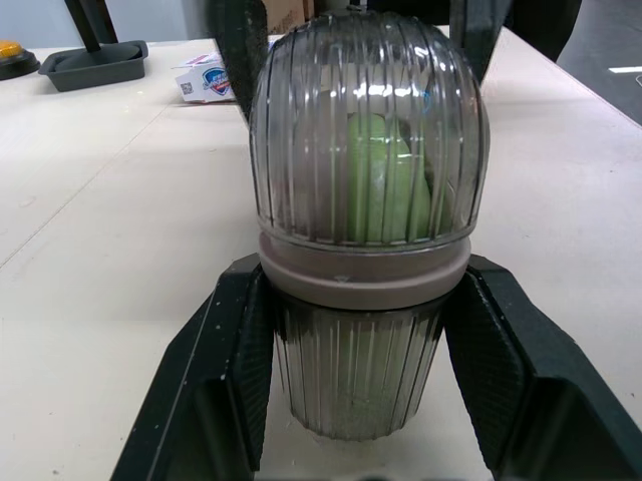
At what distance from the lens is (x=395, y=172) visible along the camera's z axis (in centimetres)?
6.4

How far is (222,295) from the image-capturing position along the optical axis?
0.236 feet

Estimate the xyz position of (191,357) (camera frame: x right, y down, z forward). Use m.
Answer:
(-0.021, 0.018, 0.062)

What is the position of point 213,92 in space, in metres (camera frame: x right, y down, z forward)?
(-0.102, -0.141, 0.369)

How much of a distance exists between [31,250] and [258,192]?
210 millimetres

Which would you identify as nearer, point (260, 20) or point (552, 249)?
point (260, 20)

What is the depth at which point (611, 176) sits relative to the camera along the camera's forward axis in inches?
9.73

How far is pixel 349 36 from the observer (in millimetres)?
71

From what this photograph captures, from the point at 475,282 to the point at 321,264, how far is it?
0.030 m

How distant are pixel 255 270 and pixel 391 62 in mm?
47

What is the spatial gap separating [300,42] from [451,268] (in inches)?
1.95

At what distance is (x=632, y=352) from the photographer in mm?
144

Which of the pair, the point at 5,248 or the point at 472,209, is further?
the point at 5,248

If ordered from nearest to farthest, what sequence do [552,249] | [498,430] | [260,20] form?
1. [498,430]
2. [260,20]
3. [552,249]

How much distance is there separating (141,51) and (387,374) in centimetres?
52.4

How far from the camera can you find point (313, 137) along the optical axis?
65 millimetres

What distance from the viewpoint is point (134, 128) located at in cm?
35.0

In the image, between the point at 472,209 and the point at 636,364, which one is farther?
the point at 636,364

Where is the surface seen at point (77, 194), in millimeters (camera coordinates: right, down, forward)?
(-166, -31, 264)

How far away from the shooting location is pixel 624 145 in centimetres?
27.7

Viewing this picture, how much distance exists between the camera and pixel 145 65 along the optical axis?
1.701ft

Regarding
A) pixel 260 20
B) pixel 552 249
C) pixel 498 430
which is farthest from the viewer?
pixel 552 249

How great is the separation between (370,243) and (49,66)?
544 mm
